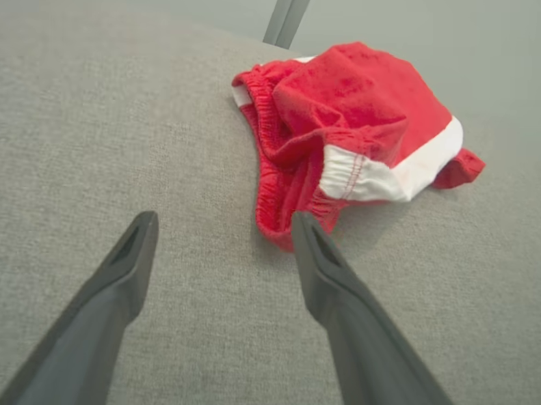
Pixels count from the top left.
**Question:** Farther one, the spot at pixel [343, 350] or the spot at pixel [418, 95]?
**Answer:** the spot at pixel [418, 95]

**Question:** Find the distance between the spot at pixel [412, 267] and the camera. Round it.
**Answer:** 24 centimetres

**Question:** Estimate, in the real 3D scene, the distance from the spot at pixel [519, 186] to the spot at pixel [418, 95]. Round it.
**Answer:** 19 centimetres

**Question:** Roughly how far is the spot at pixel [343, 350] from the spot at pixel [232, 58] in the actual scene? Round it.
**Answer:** 35 centimetres

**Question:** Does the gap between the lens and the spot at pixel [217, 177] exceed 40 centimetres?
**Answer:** no

